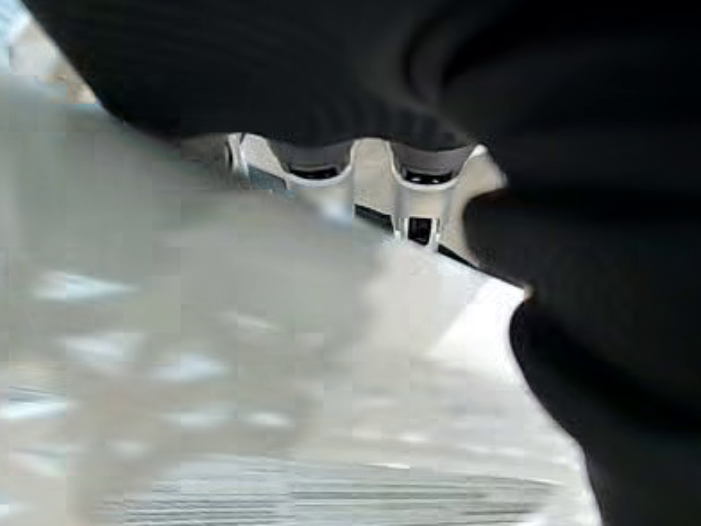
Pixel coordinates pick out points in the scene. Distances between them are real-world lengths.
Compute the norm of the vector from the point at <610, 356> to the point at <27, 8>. 86 mm
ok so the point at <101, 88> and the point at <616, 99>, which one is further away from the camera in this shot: Looks like the point at <101, 88>.
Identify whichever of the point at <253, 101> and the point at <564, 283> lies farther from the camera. I'd go with the point at <253, 101>.
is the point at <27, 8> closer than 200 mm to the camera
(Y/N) Y
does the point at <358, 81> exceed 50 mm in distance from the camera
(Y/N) Y
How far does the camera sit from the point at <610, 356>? 68 mm from the camera.
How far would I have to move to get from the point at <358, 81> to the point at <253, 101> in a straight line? Looks like 19 mm.
